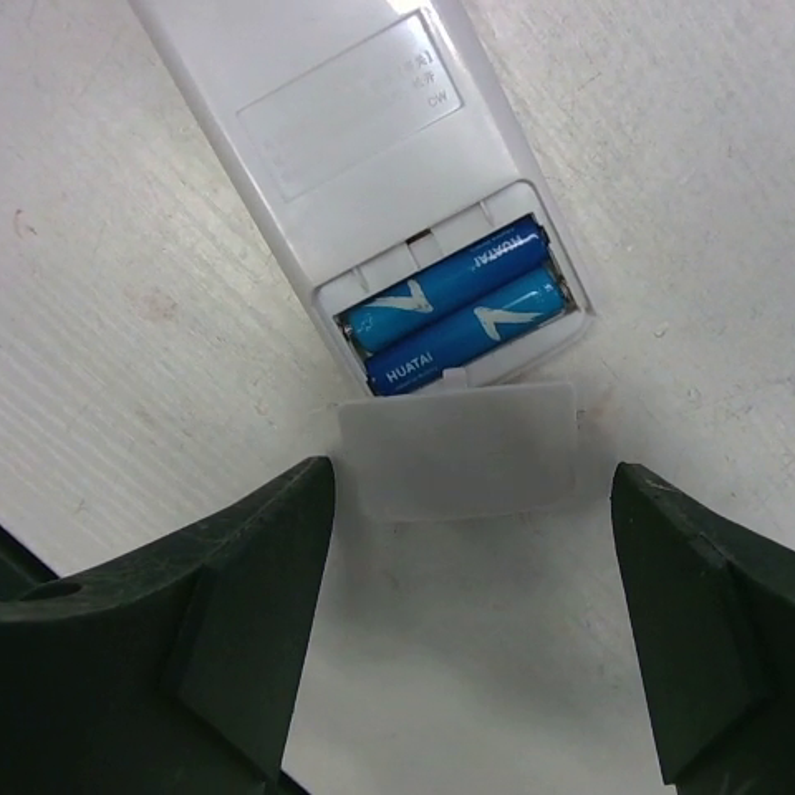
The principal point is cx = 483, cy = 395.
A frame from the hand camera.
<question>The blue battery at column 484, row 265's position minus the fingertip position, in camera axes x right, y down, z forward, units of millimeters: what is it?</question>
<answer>(3, -44, -19)</answer>
